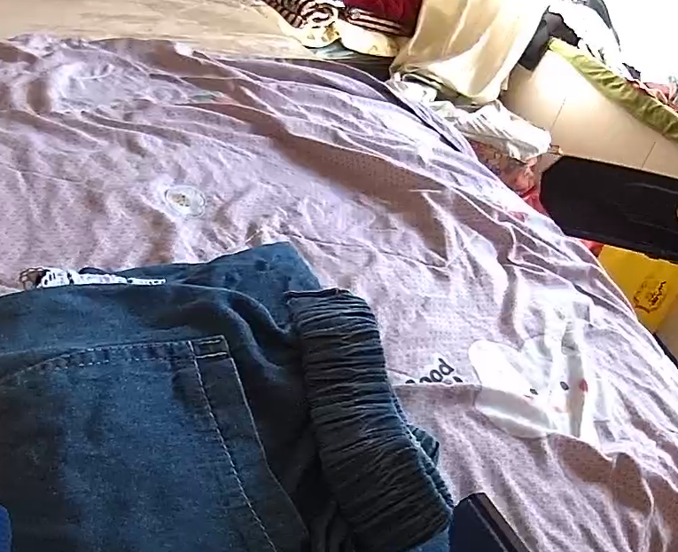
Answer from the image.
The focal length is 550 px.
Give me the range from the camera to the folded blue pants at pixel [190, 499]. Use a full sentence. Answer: The folded blue pants at pixel [190, 499] are at a depth of 15.7 centimeters.
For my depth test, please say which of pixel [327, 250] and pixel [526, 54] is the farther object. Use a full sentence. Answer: Seen from the camera, of pixel [327, 250] and pixel [526, 54] the further one is pixel [526, 54].
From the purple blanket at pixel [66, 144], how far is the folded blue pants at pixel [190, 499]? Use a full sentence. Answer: The purple blanket at pixel [66, 144] and the folded blue pants at pixel [190, 499] sit about 32.3 centimeters from each other.
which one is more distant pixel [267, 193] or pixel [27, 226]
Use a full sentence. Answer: Ranking pixel [267, 193] and pixel [27, 226] by depth, the farther comes out as pixel [267, 193].
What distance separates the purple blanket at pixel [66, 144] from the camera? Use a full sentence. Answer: Looking through the camera, the purple blanket at pixel [66, 144] is about 37.6 centimeters away.
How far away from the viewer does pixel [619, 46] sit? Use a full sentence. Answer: The camera's distance to pixel [619, 46] comes out to 189.2 centimeters.
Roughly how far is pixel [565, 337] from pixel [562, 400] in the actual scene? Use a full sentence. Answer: The distance of pixel [565, 337] from pixel [562, 400] is about 7.9 centimeters.
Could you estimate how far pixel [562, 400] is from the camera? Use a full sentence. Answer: The camera depth at pixel [562, 400] is 34.0 centimeters.
